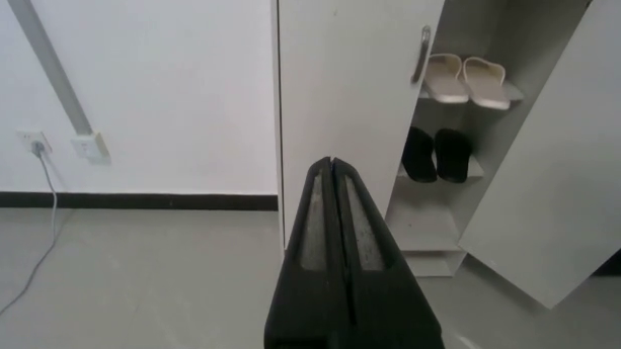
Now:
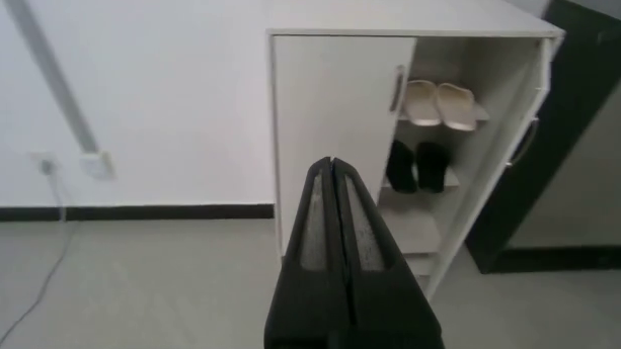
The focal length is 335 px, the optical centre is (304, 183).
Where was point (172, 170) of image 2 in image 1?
[171, 155]
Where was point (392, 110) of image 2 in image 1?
[414, 82]
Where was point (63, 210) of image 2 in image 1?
[55, 197]
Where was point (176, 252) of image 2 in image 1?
[173, 243]
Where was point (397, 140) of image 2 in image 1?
[415, 124]
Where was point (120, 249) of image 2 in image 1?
[114, 238]
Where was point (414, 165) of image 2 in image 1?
[434, 153]
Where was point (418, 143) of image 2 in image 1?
[438, 130]
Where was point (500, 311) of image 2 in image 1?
[524, 316]
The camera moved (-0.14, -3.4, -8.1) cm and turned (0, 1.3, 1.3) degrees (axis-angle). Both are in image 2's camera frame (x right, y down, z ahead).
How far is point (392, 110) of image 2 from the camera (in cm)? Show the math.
Same point in image 1: (414, 82)
Lens distortion: small
Corrected for the turn = (414, 82) rotated by (0, -1.3, -1.3) degrees = (403, 80)
Parallax in y = 80 - 110 = -30 px
Pixels from centre = 80 - 183 = -103 px
Depth = (focal length * move down - pixels from centre * move ahead) / parallax = (335 * (-3.4) - (-103) * (-8.1)) / (-30) = (-1139 - 834.3) / (-30) = -1973.3 / (-30) = 65.8 cm
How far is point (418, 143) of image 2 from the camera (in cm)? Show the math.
Same point in image 1: (438, 130)
Lens distortion: small
Corrected for the turn = (438, 130) rotated by (0, -1.3, -1.3) degrees = (428, 128)
Parallax in y = 128 - 143 = -15 px
Pixels from centre = 128 - 183 = -55 px
Depth = (focal length * move down - pixels from centre * move ahead) / parallax = (335 * (-3.4) - (-55) * (-8.1)) / (-15) = (-1139 - 445.5) / (-15) = -1584.5 / (-15) = 105.6 cm
